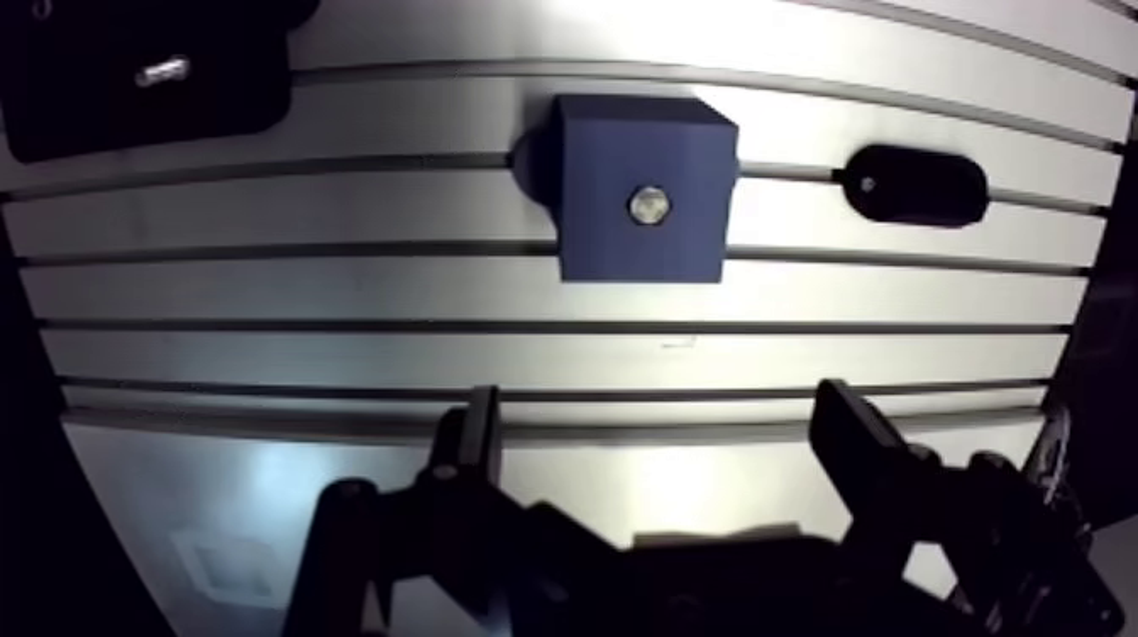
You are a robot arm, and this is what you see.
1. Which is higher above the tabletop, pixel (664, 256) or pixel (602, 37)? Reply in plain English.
It's pixel (664, 256).
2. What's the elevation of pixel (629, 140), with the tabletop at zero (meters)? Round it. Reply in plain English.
Its height is 0.07 m.
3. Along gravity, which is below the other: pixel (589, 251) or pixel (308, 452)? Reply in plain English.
Pixel (308, 452) is lower.
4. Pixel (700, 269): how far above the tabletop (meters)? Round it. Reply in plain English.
Its height is 0.07 m.
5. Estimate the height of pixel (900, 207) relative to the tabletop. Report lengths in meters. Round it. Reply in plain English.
Its height is 0.02 m.
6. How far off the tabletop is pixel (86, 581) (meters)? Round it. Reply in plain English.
Its height is 0.05 m.
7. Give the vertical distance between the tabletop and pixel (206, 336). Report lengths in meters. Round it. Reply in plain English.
Its height is 0.00 m.
